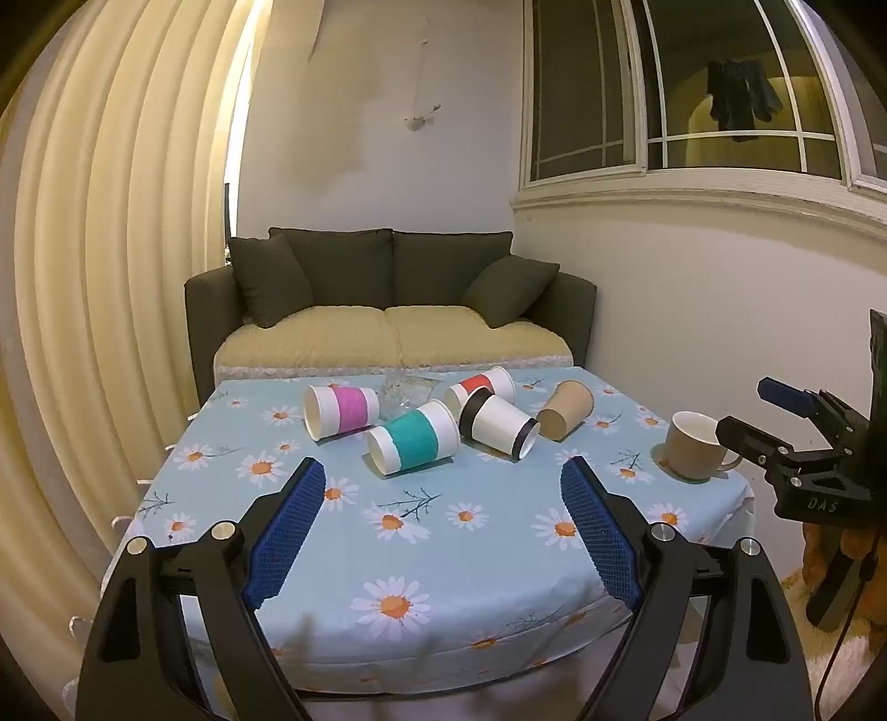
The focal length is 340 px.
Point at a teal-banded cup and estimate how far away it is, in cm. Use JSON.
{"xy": [423, 436], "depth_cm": 36.8}
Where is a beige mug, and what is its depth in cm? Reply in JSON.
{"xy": [694, 454], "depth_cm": 34.2}
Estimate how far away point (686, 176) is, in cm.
63.0
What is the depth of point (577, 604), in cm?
24.4
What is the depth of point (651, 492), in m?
0.35
